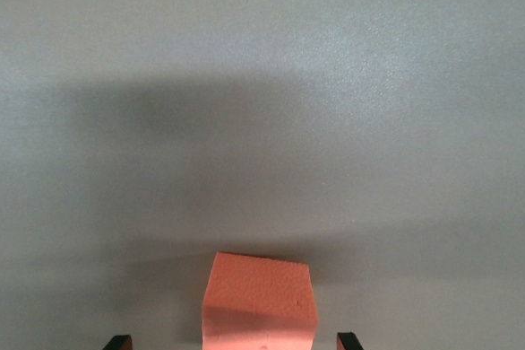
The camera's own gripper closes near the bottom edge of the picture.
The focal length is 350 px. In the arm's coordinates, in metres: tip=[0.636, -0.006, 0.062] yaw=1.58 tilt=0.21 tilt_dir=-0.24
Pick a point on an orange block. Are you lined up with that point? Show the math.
Orange block: pixel (259, 306)
Where the gripper would land: (237, 326)
Offset right in the image ≈ 0.010 m
Offset up in the image ≈ 0.008 m
Image right, in the arm's axes = (cos(yaw), sin(yaw)) = (cos(1.58), sin(1.58)) = (-0.009, 1.000)
Image up, in the arm's axes = (-sin(yaw), cos(yaw)) = (-1.000, -0.009)
Move = offset right × image right + offset up × image up = 0.010 × (-0.009, 1.000) + 0.008 × (-1.000, -0.009) = (-0.008, 0.010) m
New position = tip + move = (0.636, -0.006) + (-0.008, 0.010) = (0.628, 0.004) m
Distance to move = √((-0.008)² + 0.010²) = 0.013 m
Lined up (within 0.02 m)? 0.013 < 0.02, so yes
